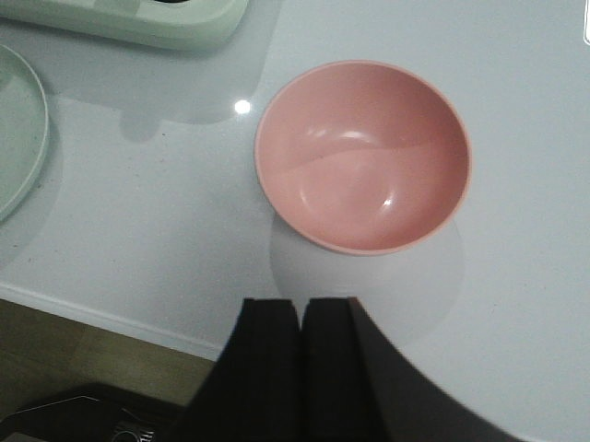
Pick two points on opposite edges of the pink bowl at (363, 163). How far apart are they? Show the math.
Physical size ~ 13.3 cm
Edges: (255, 157), (469, 157)
Apparent size = 469 - 255 = 214 px
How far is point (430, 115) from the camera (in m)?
0.310
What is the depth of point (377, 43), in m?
0.388
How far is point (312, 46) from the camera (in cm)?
38.6
